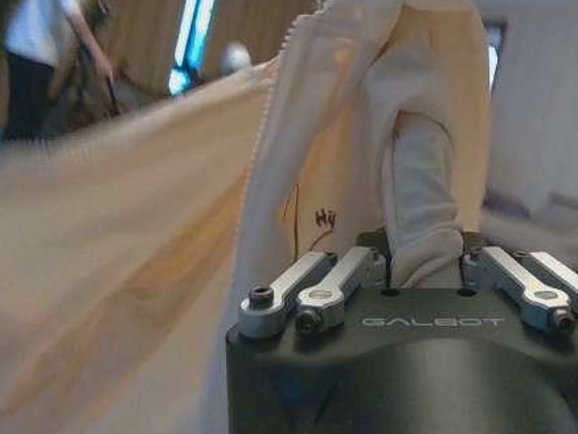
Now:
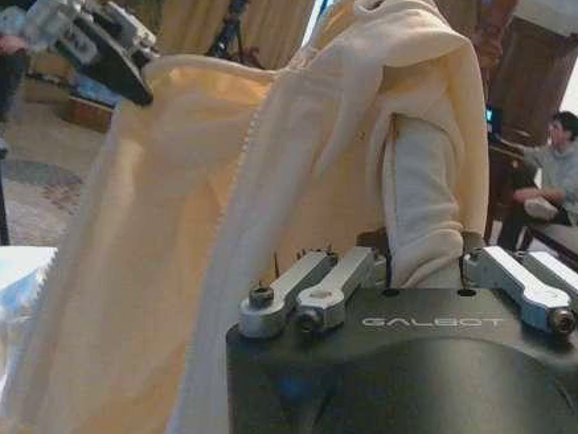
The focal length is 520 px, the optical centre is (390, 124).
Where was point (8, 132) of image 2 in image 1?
out of view
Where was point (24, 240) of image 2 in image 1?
out of view
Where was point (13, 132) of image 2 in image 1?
out of view
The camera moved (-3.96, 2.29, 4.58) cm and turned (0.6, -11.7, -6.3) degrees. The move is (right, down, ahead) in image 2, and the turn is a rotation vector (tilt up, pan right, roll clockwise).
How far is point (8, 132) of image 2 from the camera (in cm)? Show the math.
Same point in image 1: out of view, so can't triangulate
Depth by eye ≈ 292.6 cm
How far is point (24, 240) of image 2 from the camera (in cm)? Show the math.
Same point in image 1: out of view, so can't triangulate
Depth by eye ≈ 188.4 cm
